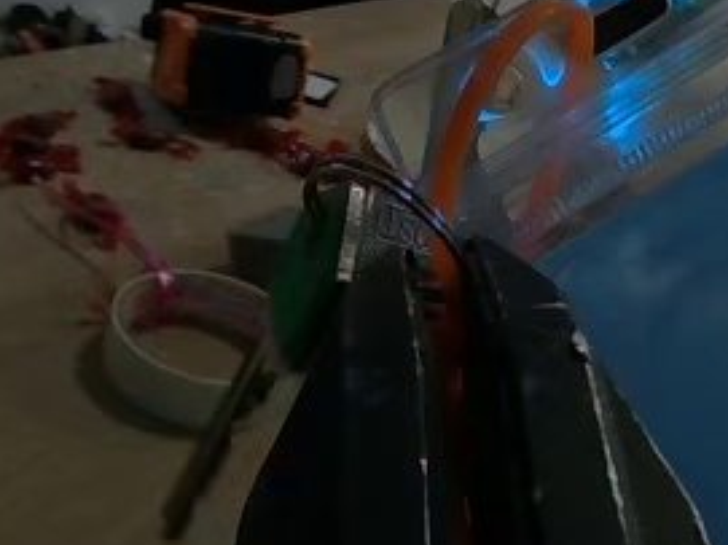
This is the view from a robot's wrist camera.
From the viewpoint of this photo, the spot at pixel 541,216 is 131 millimetres away.
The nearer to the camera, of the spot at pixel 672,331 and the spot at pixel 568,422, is the spot at pixel 568,422.
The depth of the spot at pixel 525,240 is 130 millimetres.
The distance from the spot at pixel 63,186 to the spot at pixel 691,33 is 451 millimetres.
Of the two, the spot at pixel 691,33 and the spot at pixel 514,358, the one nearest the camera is the spot at pixel 514,358.
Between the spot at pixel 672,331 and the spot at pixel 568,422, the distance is 58 millimetres.
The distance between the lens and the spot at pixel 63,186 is 547 millimetres.
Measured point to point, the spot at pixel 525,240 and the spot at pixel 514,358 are 45 millimetres apart.
